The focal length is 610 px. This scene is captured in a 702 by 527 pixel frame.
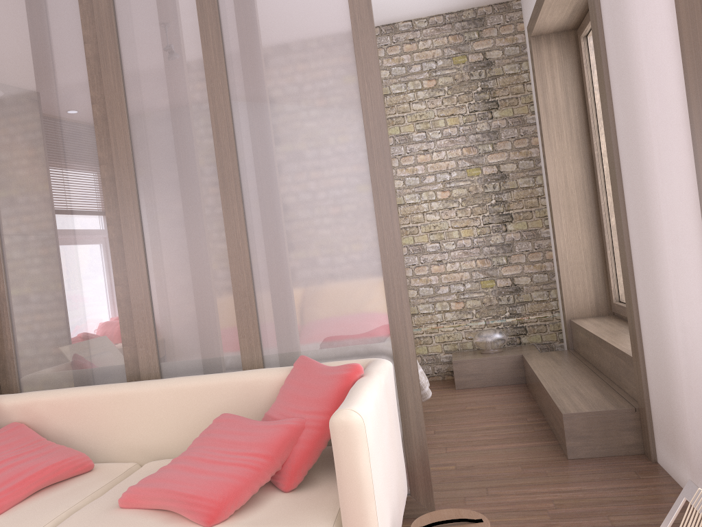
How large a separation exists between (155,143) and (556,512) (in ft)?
8.04

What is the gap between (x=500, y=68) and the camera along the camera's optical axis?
5.33 meters

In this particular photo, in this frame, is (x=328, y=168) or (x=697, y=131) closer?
(x=697, y=131)

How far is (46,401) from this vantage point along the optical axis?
269 centimetres

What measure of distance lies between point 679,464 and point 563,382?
3.84 ft

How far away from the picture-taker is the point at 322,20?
8.91ft

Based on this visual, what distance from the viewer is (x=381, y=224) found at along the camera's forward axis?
2.68 meters

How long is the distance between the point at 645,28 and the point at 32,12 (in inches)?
113

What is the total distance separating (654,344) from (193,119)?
2383 mm

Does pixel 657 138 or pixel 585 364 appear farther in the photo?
pixel 585 364

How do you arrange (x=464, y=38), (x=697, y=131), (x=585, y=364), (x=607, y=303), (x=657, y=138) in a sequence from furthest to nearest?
1. (x=464, y=38)
2. (x=607, y=303)
3. (x=585, y=364)
4. (x=657, y=138)
5. (x=697, y=131)

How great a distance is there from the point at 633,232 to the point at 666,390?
0.74 meters

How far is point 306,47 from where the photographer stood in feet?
8.95

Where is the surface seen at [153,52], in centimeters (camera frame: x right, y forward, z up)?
(-94, 290, 101)

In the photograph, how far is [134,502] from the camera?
78.7 inches

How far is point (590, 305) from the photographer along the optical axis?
4838 millimetres

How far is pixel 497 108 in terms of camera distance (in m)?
5.34

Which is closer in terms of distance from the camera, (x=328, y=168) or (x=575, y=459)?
(x=328, y=168)

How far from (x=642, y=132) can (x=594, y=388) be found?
64.5 inches

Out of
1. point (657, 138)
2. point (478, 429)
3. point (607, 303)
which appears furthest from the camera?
point (607, 303)

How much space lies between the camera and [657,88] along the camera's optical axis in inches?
96.1

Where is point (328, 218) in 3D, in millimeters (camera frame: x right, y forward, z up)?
(-103, 2733, 202)

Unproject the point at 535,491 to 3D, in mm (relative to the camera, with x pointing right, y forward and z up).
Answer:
(851, 2810, -1053)
